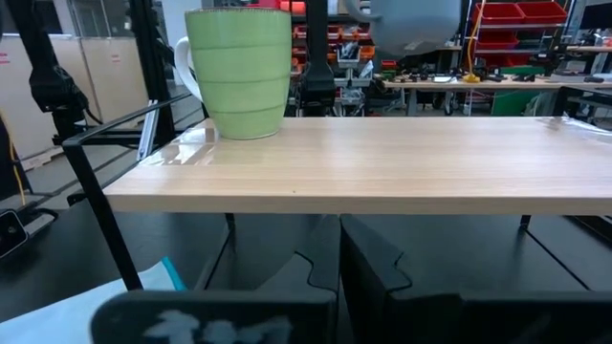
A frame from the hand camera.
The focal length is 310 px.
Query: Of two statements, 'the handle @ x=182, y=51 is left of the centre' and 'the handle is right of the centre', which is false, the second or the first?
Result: the second
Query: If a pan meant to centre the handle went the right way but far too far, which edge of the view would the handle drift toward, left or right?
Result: right
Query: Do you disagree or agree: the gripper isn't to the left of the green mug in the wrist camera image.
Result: agree
